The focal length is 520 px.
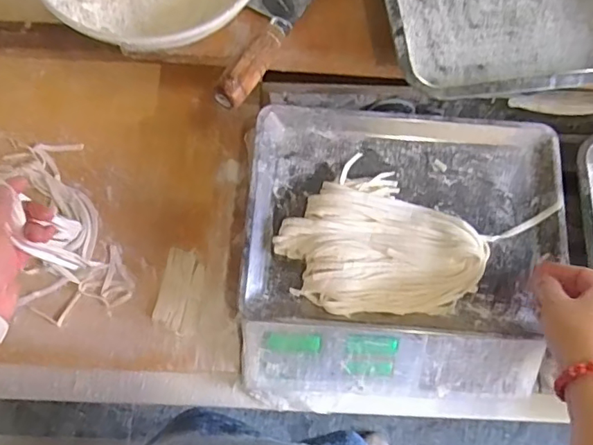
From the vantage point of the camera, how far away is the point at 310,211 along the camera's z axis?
56.4cm

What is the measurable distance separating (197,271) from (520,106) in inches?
17.14

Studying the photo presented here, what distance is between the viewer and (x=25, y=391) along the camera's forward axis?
62.4cm

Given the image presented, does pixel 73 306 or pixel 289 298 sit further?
pixel 73 306

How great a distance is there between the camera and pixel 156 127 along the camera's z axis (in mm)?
702

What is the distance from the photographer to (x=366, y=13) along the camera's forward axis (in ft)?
1.785

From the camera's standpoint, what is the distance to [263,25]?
20.95 inches

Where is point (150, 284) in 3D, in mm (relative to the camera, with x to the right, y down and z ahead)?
(-176, 75, 628)

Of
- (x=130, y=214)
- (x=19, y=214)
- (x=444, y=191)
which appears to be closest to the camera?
(x=19, y=214)

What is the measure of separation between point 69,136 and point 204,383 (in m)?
0.371

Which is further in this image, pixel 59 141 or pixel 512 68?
pixel 59 141

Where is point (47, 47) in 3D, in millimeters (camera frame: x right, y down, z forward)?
(-345, -242, 721)

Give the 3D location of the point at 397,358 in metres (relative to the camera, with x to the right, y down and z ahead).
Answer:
(0.114, 0.153, 0.584)

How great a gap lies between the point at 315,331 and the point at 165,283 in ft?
0.636

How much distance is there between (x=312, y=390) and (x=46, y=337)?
0.318m

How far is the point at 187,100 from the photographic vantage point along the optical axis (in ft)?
2.336

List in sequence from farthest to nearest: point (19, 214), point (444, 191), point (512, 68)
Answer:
point (444, 191), point (512, 68), point (19, 214)

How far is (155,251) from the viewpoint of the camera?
2.105 ft

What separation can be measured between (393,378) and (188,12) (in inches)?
17.50

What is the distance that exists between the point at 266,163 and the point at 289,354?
0.714 feet

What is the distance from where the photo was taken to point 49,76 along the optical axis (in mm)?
726

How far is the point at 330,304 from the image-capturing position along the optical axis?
53.6cm

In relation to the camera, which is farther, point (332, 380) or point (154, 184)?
point (154, 184)
